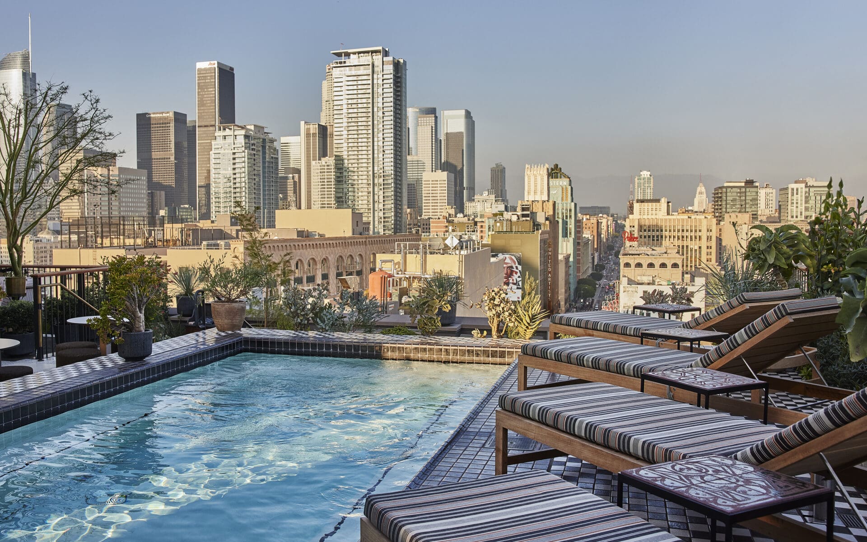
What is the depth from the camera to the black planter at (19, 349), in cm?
619.5
